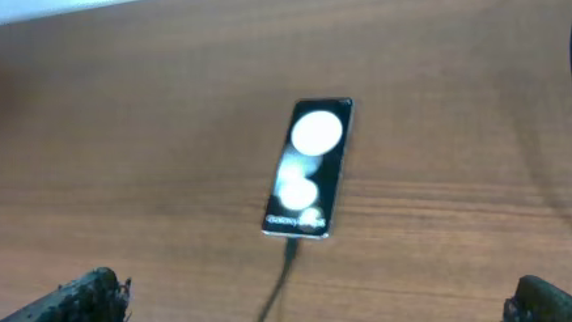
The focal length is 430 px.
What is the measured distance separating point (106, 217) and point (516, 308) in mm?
488

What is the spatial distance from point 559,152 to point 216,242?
0.337m

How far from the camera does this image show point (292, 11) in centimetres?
60.1

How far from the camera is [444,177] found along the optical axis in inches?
15.39

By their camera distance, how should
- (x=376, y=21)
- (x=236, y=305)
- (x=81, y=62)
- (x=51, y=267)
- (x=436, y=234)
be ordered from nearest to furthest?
1. (x=436, y=234)
2. (x=236, y=305)
3. (x=51, y=267)
4. (x=376, y=21)
5. (x=81, y=62)

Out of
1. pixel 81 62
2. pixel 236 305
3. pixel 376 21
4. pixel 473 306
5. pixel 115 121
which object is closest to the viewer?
pixel 473 306

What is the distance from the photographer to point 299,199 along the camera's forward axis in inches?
16.87

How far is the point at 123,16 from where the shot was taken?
29.42 inches

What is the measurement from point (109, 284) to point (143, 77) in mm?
583

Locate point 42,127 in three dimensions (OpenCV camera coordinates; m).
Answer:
(-0.354, -0.050, 0.646)

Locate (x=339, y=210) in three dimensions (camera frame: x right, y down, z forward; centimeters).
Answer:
(5.3, 4.7, 41.1)

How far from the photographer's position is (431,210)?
38.0 cm

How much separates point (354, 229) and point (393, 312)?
8.1 centimetres

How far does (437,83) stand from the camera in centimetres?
45.0

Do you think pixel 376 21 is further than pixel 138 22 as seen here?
No

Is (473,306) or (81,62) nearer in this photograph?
(473,306)

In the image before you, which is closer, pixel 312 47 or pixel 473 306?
pixel 473 306

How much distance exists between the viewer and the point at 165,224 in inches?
18.64

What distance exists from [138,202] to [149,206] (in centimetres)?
1.9

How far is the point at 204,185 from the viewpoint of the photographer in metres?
0.484

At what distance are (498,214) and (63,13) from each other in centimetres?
83.3

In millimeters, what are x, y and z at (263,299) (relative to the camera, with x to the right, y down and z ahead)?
(-19, 123, 391)

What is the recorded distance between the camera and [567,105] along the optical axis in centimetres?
38.5
